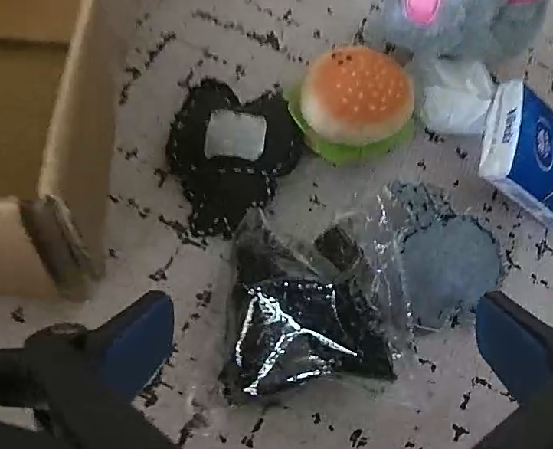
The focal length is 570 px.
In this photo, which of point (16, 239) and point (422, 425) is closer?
point (16, 239)

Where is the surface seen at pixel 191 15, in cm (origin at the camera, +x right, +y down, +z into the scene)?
(-4.4, -10.4, 27.1)

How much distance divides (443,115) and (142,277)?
0.154 m

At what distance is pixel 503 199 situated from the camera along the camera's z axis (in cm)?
26.9

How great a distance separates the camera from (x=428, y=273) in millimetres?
223

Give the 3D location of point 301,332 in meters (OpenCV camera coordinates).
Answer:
(0.008, 0.035, 0.182)

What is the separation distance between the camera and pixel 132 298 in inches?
8.27

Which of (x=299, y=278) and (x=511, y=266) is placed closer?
(x=299, y=278)

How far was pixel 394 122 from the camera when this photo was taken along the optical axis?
0.237 meters

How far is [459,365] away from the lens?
0.226m

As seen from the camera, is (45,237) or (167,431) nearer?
(45,237)

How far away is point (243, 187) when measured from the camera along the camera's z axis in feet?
0.738

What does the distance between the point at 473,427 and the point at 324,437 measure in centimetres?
6.4

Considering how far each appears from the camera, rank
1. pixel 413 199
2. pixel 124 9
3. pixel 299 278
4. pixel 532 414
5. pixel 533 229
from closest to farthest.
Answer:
pixel 532 414 → pixel 299 278 → pixel 124 9 → pixel 413 199 → pixel 533 229

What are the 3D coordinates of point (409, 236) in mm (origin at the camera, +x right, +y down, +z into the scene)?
(54, 5, 227)

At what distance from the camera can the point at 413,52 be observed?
0.276 metres

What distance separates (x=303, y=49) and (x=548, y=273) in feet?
0.547

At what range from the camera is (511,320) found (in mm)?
115

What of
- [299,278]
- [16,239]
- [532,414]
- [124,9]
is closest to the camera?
[532,414]

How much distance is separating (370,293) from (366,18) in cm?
16.9

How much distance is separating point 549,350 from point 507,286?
0.531 feet

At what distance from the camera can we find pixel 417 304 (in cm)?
22.0

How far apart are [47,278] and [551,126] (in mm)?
225
